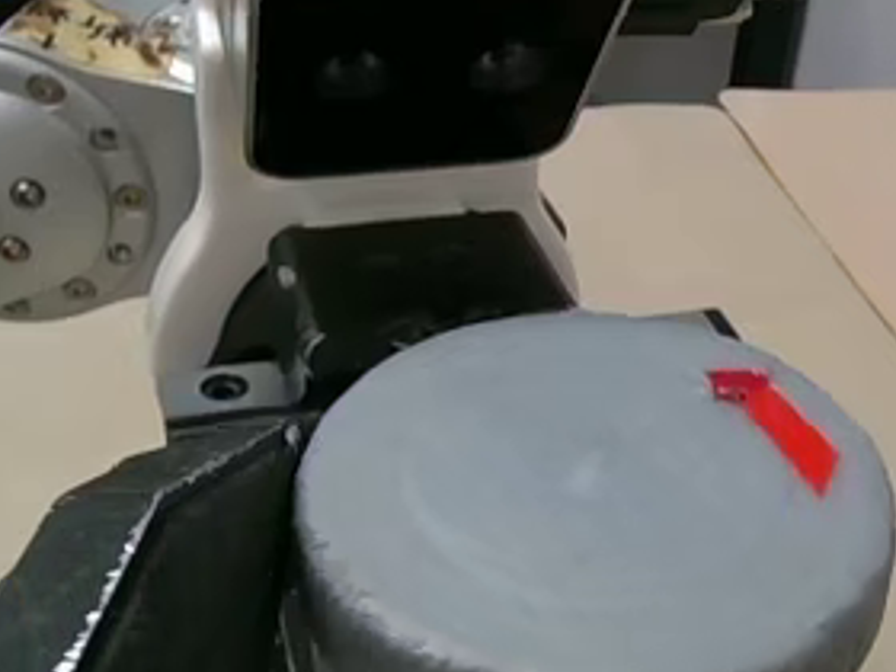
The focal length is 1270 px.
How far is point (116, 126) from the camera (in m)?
0.224
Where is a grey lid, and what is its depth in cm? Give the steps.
Position in the image: (580, 574)
Edges: (302, 544), (894, 544)
Size in pixels = 894 − 302 = 592 px
Actual size ≈ 4.4 cm
Depth = focal length × actual size ÷ size in pixels = 1270 × 4.4 ÷ 592 = 9.4 cm
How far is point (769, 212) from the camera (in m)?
0.603
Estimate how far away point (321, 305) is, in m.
0.153
